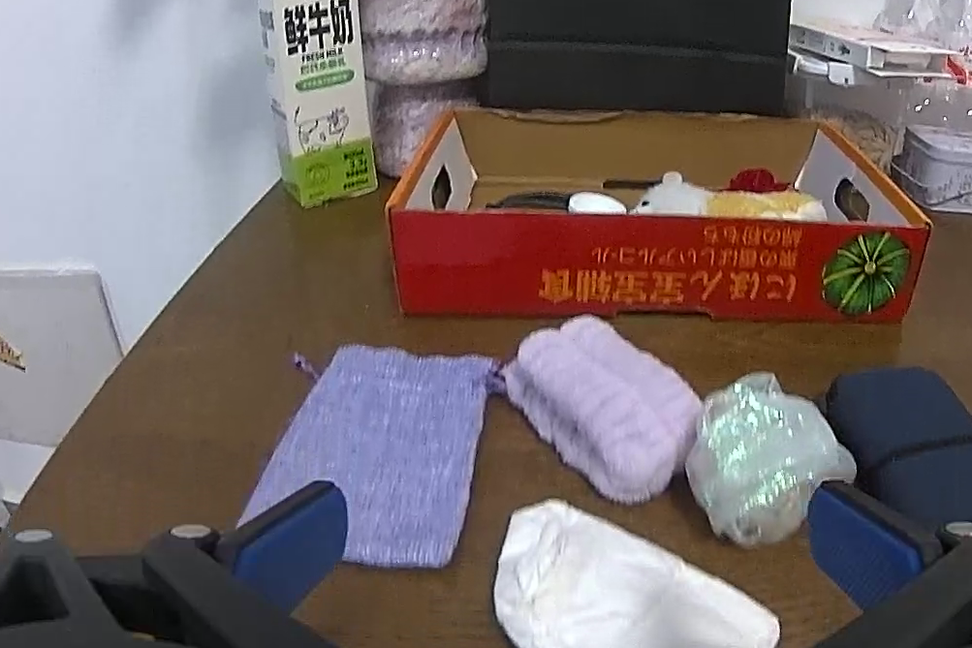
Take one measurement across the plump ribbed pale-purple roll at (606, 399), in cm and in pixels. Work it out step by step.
Physical size ≈ 6.0 cm
Endpoints: (559, 455), (647, 353)
Size in the image = √((647 - 559)² + (455 - 353)²) = 135 px
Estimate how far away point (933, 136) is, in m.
0.612
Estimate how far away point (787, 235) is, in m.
0.401
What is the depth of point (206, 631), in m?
0.070
